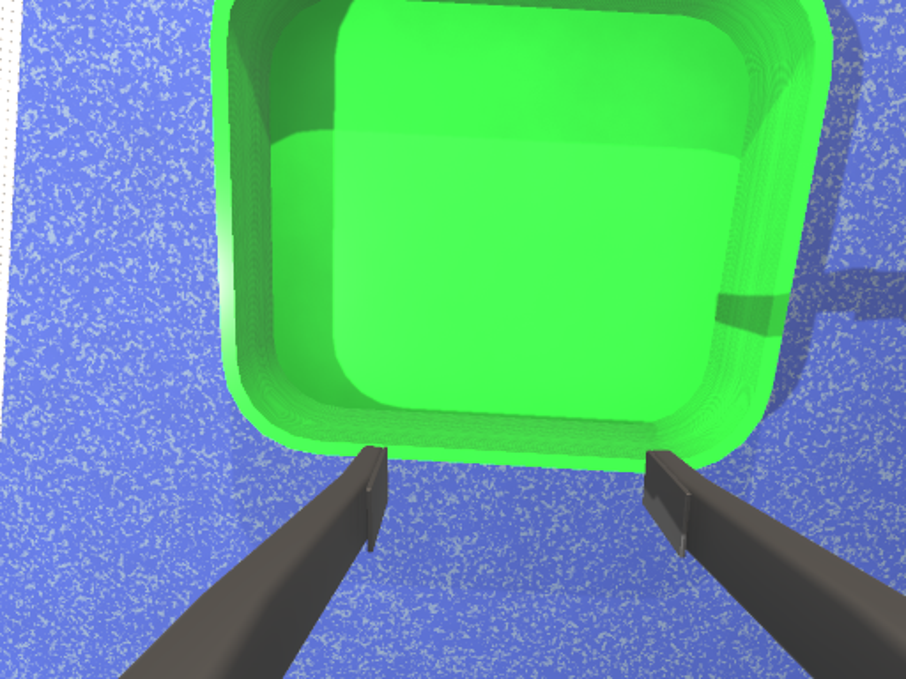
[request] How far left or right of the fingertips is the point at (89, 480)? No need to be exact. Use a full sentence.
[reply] The sideways correction needed to align the end effector with the point at (89, 480) is 11 in left.
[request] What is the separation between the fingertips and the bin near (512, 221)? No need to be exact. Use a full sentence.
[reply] The bin near (512, 221) is located 9 in from the end effector's fingertips.
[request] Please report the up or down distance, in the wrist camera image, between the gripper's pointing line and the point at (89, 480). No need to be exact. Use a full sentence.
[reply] The vertical component of the point at (89, 480)'s offset from the gripper axis, in the wrist image, is 4 in down.
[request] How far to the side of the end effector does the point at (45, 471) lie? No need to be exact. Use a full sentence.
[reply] In the left-right direction, the point at (45, 471) is displaced from the claw by 12 in left.
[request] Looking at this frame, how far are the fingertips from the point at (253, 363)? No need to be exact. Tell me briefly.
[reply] The point at (253, 363) lies roughly 9 in from the fingertips.
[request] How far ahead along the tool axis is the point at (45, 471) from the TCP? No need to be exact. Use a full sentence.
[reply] Measured along the approach axis, the fingertips are short of the point at (45, 471) by 8 in.
